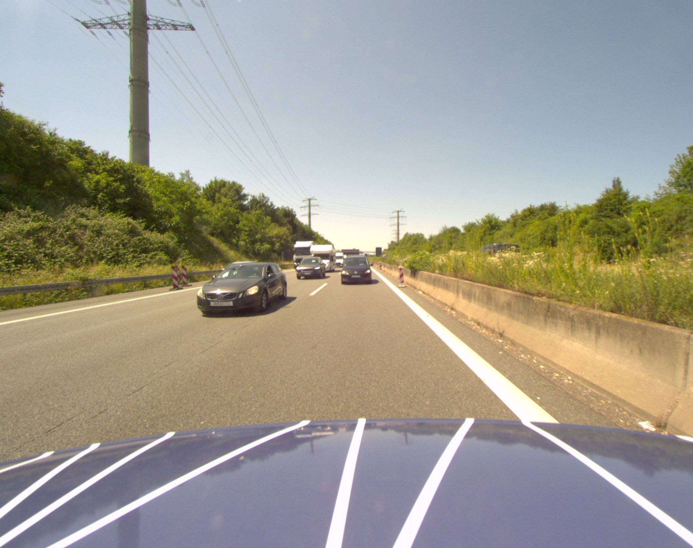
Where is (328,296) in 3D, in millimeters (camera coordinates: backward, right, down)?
(-13778, -721, 932)

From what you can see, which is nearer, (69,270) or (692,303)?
(692,303)

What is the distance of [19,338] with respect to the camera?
7.87m

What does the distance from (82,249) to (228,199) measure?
36590 mm

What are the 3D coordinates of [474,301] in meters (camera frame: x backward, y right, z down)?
(-7.35, 3.02, 0.64)

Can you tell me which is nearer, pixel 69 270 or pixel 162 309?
pixel 162 309

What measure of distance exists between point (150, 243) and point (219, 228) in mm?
21958

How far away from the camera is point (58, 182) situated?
82.0ft

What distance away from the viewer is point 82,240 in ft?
71.1

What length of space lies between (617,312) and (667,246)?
31723 mm

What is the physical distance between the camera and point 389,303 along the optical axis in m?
11.1

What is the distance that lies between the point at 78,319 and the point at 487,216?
75937 mm

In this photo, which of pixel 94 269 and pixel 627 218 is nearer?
pixel 94 269

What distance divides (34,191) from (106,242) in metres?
6.17

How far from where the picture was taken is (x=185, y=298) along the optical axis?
576 inches

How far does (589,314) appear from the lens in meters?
3.89

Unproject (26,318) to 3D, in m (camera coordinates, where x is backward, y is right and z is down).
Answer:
(-10.80, -10.16, 1.38)

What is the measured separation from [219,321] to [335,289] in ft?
25.9

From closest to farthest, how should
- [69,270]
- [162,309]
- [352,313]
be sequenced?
[352,313] < [162,309] < [69,270]

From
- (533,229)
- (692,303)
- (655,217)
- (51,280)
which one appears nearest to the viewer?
(692,303)

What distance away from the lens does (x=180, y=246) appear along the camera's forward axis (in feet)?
116

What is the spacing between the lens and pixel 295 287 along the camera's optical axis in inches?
727

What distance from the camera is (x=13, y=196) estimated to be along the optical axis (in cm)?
2178
